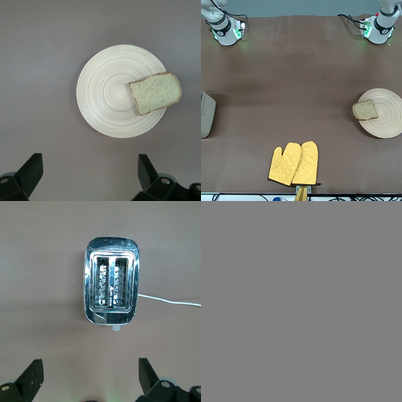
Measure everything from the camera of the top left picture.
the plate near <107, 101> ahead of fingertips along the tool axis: 0.398 metres
